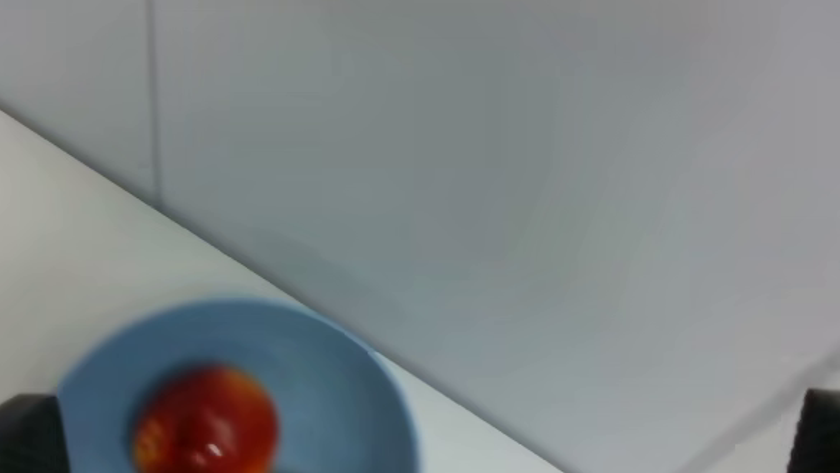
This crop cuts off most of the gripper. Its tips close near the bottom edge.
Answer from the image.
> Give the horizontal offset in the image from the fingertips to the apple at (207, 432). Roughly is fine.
left: 4 in
